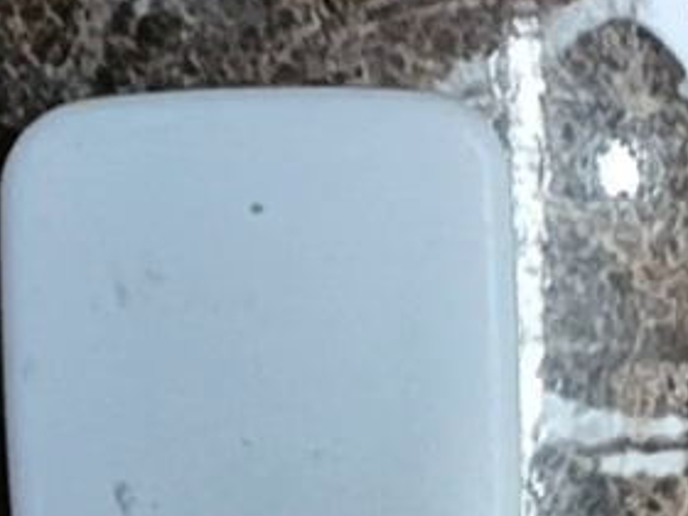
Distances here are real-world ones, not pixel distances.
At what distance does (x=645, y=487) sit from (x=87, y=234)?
8.5 centimetres

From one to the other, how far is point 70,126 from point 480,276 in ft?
0.143

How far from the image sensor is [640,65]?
0.121 m

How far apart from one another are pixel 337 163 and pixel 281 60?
3.2 cm

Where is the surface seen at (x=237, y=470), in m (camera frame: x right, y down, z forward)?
(-0.010, 0.020, 0.079)

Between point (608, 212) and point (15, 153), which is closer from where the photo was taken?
point (15, 153)

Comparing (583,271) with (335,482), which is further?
(583,271)

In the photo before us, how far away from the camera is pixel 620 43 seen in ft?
0.396

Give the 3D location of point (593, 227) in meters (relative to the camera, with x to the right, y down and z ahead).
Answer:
(0.035, -0.004, 0.116)

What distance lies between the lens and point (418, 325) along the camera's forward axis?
0.271ft

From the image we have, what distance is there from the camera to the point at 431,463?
3.22 inches

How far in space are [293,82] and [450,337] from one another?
0.145ft

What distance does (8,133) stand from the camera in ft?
0.331

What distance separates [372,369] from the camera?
8.1 centimetres

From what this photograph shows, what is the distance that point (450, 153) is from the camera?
85 millimetres

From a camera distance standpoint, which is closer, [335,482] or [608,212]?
[335,482]

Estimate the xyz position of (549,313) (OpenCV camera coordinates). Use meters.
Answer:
(0.028, 0.007, 0.114)

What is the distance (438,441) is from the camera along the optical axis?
0.082m

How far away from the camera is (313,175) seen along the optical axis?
0.270 ft

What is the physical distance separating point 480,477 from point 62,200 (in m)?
0.050

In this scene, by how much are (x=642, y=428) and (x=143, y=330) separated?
0.074 meters
